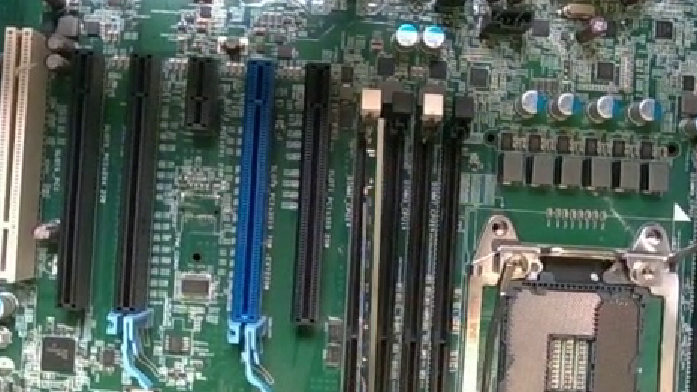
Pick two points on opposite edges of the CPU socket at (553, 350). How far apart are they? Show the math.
Physical size ≈ 7.8 cm
Edge pixels: (462, 344), (675, 360)
Apparent size = √((675 - 462)² + (360 - 344)²) = 214 px
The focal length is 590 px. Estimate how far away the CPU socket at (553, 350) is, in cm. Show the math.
Distance from the camera = focal length · physical size / apparent size = 590 · 7.8 / 214 = 21.5 cm
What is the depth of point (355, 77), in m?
0.213
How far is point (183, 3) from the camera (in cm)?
21.3
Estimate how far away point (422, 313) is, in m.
0.210
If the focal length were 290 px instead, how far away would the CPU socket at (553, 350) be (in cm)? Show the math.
Distance from the camera = focal length · physical size / apparent size = 290 · 7.8 / 214 = 10.6 cm
